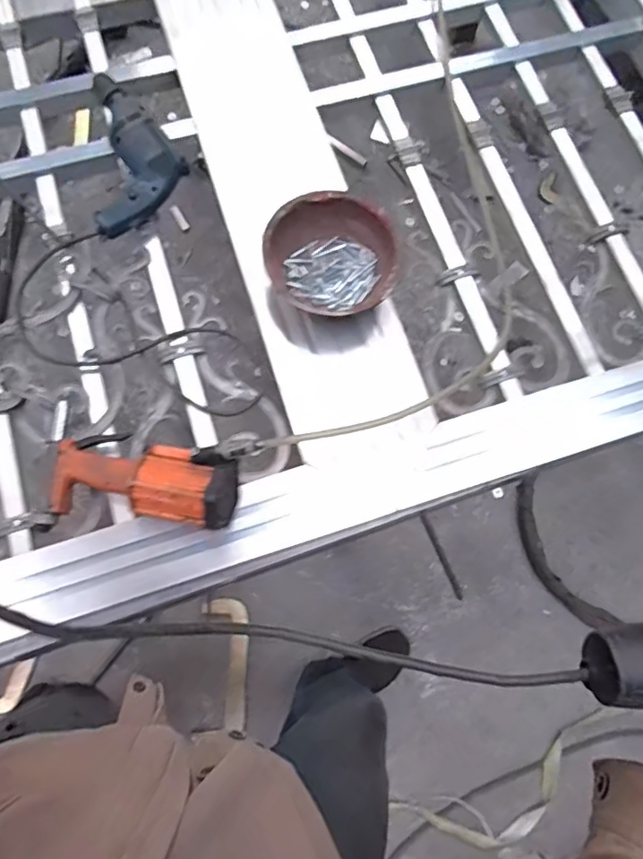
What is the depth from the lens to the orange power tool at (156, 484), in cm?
74.1
